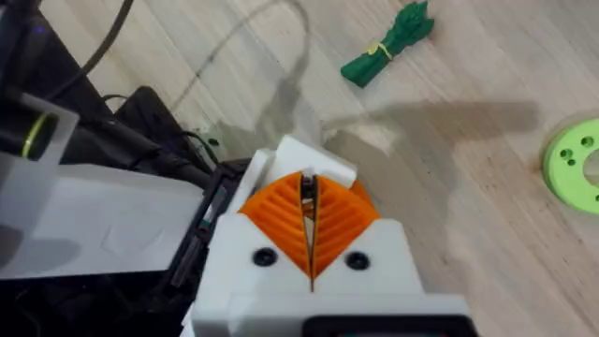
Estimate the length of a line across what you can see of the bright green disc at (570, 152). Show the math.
Real span ≈ 7.4 cm
Opposite edges: (570, 124), (570, 205)
Span in pixels = 205 − 124 = 81 px
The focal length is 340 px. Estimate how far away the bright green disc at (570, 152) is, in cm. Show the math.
Depth = focal length × real span ÷ span in pixels = 340 × 7.4 ÷ 81 = 31.1 cm
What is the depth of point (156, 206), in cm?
19.4
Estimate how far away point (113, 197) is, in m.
0.174
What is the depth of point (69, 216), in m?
0.163
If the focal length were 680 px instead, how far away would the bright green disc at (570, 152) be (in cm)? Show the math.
Depth = focal length × real span ÷ span in pixels = 680 × 7.4 ÷ 81 = 62.1 cm
